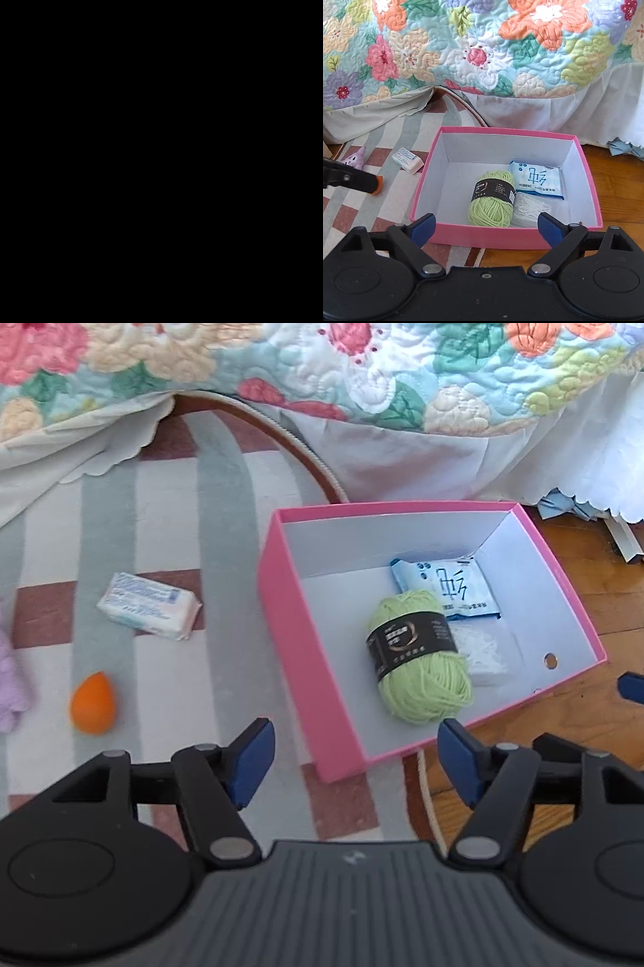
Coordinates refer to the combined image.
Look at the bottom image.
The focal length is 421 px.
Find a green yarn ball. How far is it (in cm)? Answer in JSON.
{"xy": [417, 670], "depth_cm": 33.7}
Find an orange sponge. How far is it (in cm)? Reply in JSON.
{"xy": [92, 704], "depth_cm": 28.1}
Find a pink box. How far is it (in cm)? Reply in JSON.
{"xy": [291, 642], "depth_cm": 33.2}
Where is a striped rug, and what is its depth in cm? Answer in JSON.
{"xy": [67, 535], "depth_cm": 36.1}
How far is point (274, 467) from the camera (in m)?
0.41
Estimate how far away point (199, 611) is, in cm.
37.9
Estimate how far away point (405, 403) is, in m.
0.33
